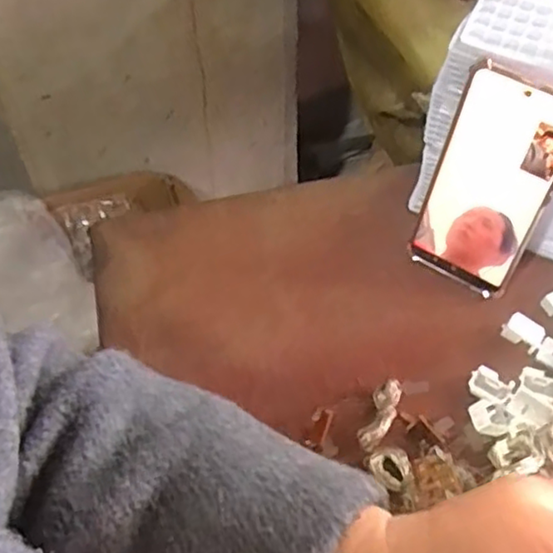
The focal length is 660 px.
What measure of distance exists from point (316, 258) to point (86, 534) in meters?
0.299

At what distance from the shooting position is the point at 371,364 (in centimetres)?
46.4

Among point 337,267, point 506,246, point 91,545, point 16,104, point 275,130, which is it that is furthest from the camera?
point 275,130

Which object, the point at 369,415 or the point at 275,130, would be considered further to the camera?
the point at 275,130

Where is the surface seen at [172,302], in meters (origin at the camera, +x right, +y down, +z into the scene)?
(-0.074, 0.017, 0.483)

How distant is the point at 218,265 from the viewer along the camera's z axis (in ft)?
1.625

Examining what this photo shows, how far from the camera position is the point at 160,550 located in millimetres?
248

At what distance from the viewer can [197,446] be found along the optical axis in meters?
0.264

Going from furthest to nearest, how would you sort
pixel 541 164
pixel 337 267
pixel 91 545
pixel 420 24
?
pixel 420 24 > pixel 337 267 > pixel 541 164 > pixel 91 545

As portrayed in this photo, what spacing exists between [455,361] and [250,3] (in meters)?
0.715

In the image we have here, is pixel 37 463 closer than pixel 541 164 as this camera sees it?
Yes

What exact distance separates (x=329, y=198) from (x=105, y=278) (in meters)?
0.191

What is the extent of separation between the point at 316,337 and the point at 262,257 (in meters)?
0.075

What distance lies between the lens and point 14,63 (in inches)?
36.59

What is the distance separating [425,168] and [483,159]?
0.057 meters

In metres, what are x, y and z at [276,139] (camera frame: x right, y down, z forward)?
(0.001, -0.253, 1.191)

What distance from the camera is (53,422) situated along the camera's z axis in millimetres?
277

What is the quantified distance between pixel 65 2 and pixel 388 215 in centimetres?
58.8

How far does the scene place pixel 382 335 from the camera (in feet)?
1.568

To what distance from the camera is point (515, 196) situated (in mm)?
440

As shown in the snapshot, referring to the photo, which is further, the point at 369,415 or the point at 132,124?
the point at 132,124

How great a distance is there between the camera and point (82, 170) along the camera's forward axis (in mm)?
1149

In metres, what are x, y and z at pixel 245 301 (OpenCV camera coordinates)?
(-0.022, 0.017, 0.484)
